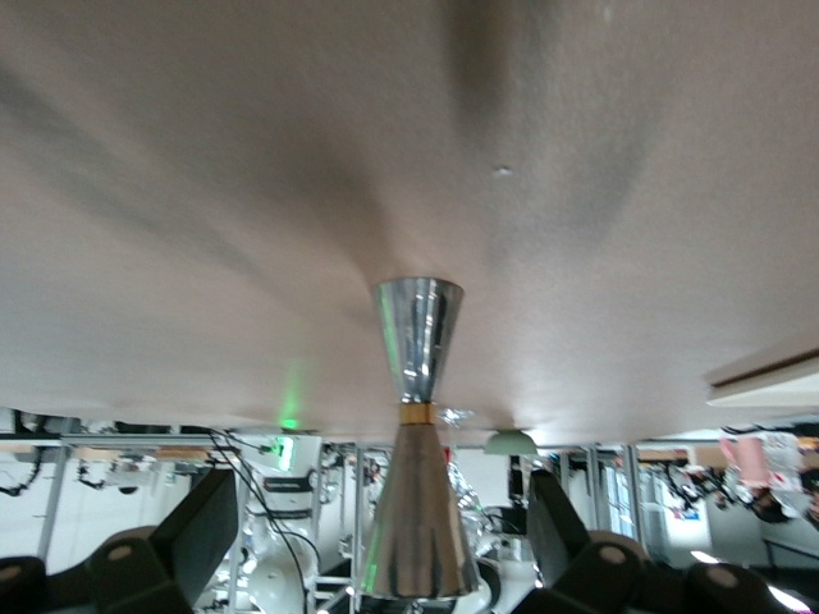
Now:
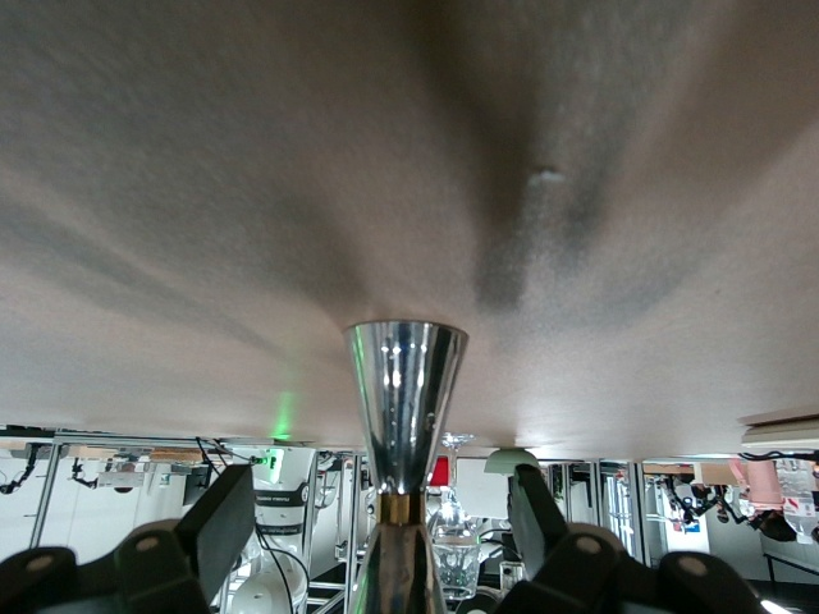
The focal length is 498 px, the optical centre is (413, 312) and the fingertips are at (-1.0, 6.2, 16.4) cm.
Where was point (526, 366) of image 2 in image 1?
[517, 326]
